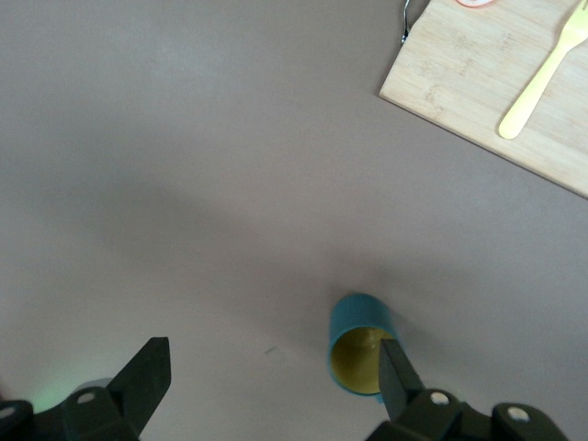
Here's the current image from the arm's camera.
- How far into the scene is the surface at [452, 182], counting from the camera?
- Approximately 421 mm
- Which object, the surface at [450, 157] or the surface at [91, 348], has more distance to the camera?
- The surface at [91, 348]
- Tell me how far into the scene the surface at [387, 77] sits, measured from the camera.
- Approximately 397 mm
- Depth reading at the surface at [73, 270]?
- Approximately 488 mm
